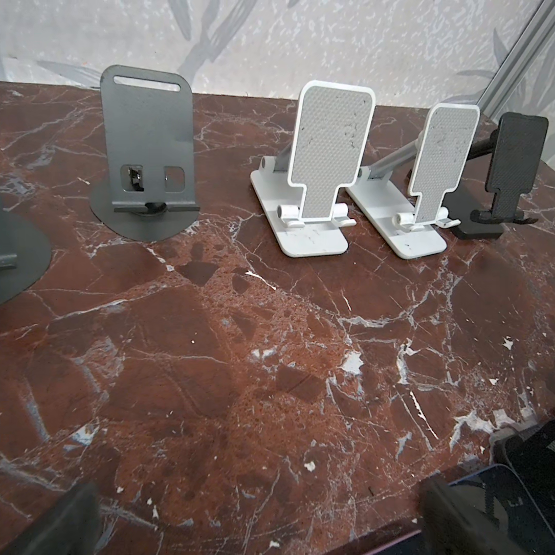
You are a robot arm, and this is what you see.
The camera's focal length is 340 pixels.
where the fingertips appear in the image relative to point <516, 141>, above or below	below
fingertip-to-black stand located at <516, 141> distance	40 cm
